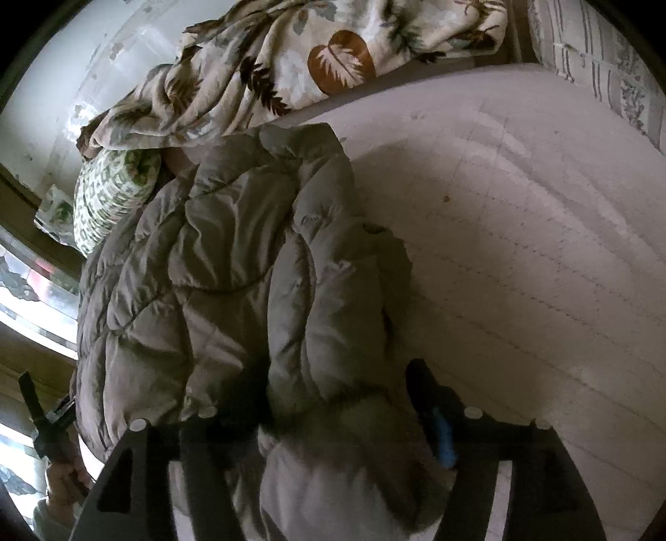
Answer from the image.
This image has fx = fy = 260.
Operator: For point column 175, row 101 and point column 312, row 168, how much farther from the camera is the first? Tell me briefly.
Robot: 167 mm behind.
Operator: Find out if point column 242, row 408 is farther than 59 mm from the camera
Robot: Yep.
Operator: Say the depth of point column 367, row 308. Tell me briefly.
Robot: Roughly 96 mm.
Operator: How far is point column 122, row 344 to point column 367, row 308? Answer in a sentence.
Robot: My estimate is 147 mm.
